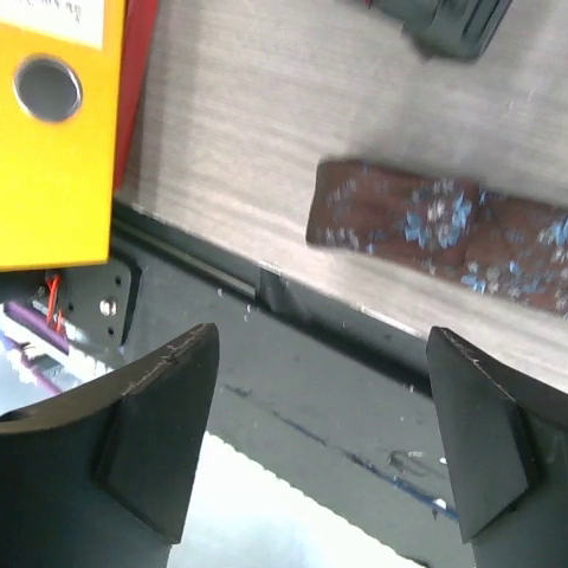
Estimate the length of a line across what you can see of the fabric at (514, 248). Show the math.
True span: about 4.5 cm
Edge pixels: (503, 297), (526, 200)
Span in the image = sqrt((526 - 503)^2 + (297 - 200)^2) = 100 px
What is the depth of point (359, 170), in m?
0.18
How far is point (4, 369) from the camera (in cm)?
40.6
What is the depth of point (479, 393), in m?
0.10
